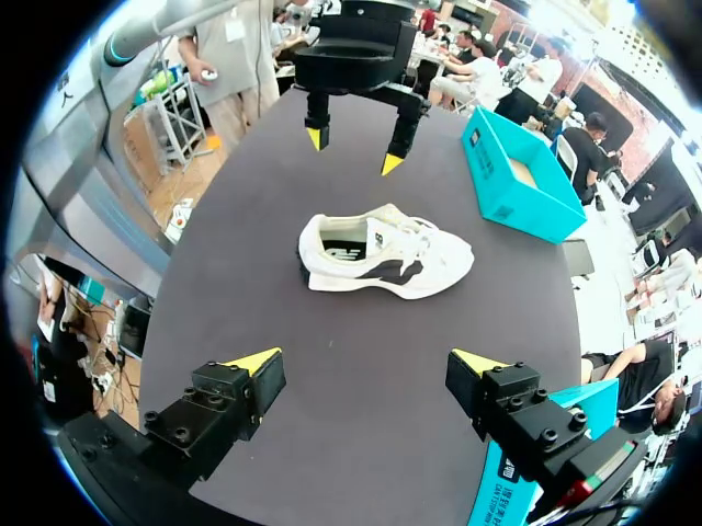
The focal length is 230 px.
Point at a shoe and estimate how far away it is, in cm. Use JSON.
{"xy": [391, 251], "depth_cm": 30.2}
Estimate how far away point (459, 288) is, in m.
0.400
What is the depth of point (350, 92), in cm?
12.4
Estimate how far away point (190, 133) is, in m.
1.335
